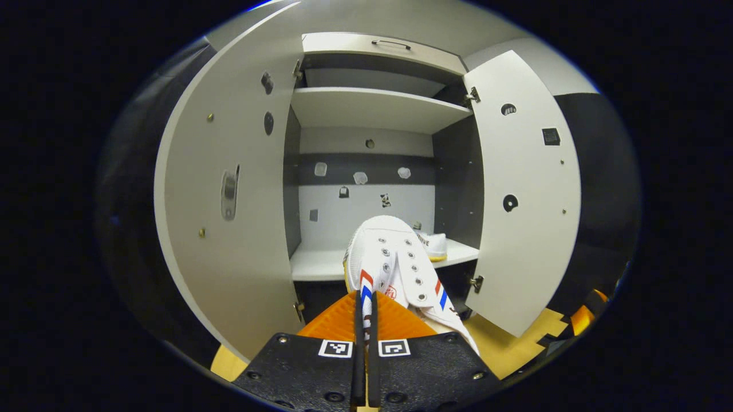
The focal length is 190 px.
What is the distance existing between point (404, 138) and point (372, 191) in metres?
0.269

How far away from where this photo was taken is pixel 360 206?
2.148 ft

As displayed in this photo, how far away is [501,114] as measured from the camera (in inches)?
11.24

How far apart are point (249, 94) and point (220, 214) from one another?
0.493 feet

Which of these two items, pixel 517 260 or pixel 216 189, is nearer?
pixel 216 189

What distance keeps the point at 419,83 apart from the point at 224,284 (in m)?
0.749

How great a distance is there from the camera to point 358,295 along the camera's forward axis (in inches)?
4.89

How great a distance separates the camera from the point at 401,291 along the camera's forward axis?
151 millimetres

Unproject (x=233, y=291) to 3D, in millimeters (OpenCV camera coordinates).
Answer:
(-121, 87, 117)

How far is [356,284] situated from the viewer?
0.484 ft

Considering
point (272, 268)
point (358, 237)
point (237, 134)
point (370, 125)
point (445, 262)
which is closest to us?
point (237, 134)

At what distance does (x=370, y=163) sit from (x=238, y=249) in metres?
0.564

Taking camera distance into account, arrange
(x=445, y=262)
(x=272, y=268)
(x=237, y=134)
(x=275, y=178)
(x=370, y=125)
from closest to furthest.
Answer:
(x=237, y=134) → (x=272, y=268) → (x=275, y=178) → (x=445, y=262) → (x=370, y=125)

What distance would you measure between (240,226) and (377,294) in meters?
0.151

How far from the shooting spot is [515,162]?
11.34 inches

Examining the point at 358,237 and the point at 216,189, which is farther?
the point at 358,237

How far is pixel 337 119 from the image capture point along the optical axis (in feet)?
1.737

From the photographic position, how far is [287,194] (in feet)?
1.405

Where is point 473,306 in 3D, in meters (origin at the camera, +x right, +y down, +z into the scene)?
(0.311, 0.326, 0.390)

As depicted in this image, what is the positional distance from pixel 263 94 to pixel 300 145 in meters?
0.433

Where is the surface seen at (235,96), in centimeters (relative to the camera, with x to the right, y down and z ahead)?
(-12.4, -12.0, 10.7)

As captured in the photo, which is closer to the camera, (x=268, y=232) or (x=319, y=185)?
(x=268, y=232)

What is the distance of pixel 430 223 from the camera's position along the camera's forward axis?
70.9cm
